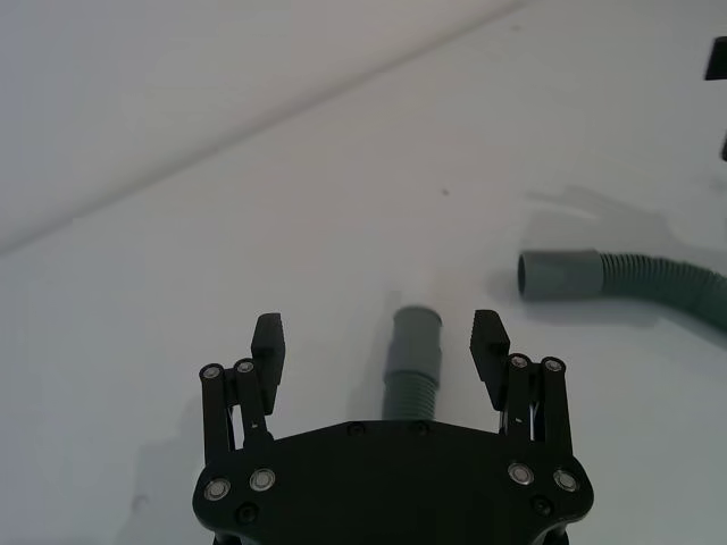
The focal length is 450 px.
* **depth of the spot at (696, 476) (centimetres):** 17.7
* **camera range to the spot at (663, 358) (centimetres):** 21.6
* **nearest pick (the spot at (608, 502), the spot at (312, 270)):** spot at (608, 502)
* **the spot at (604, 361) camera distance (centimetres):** 21.5
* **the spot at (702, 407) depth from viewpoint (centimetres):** 19.8
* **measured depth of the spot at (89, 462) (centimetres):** 18.7
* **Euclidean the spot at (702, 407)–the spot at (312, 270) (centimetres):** 20.0
